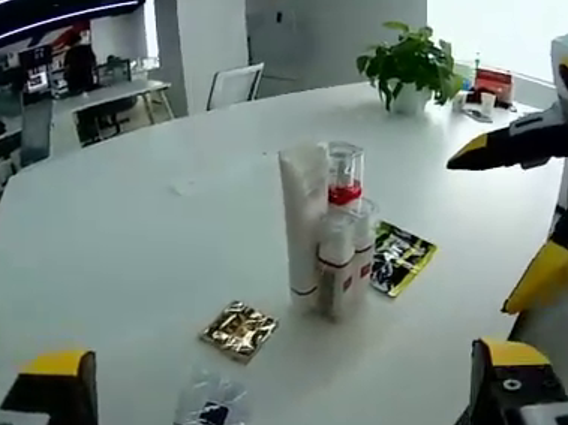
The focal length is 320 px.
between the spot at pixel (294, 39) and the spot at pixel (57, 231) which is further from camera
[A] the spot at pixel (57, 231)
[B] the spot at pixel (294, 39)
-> B
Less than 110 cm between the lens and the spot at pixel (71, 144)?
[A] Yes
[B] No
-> B
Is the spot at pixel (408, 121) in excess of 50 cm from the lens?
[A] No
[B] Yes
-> B
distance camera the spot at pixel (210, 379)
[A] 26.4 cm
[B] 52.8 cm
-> A
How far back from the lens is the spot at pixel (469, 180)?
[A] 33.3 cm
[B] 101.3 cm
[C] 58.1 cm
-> C
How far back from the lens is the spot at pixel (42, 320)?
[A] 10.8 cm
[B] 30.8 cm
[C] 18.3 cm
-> B
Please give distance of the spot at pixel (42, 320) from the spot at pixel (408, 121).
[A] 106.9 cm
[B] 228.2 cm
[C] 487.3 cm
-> A
